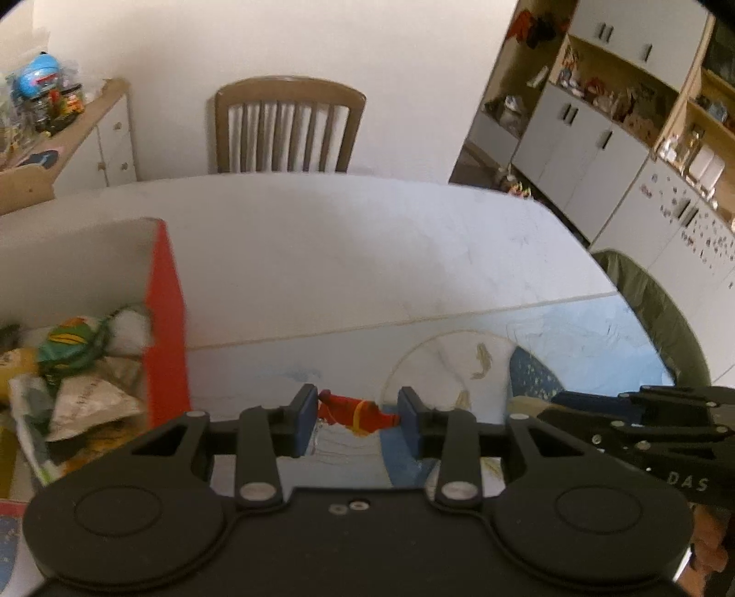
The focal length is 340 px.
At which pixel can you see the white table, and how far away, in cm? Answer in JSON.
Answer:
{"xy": [368, 239], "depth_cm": 44.3}

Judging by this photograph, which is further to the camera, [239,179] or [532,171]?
[532,171]

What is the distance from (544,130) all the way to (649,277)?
2.082 metres

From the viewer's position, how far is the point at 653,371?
0.420 meters

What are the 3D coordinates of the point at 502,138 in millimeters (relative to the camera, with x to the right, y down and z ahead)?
(1196, -1478, 2452)

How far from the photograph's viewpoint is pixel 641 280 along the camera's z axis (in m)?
0.572

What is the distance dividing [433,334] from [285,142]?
92.5cm

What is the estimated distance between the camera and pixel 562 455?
0.236ft

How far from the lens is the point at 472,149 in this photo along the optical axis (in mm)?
2774

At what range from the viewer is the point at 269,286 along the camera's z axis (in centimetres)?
36.0

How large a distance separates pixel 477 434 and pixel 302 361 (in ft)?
0.798

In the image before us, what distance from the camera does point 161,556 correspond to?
0.037m

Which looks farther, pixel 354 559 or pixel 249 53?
pixel 249 53

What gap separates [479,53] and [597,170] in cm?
132.6

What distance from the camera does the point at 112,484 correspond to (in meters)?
0.050

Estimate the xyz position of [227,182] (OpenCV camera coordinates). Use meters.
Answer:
(-0.201, -0.198, 0.464)

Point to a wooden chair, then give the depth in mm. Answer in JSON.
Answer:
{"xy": [290, 124], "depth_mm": 966}

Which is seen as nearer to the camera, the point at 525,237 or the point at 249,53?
the point at 525,237

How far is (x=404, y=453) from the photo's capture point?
276mm

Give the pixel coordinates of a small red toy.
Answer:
(352, 412)

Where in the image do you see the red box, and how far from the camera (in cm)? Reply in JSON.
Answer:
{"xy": [166, 322], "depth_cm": 22.5}
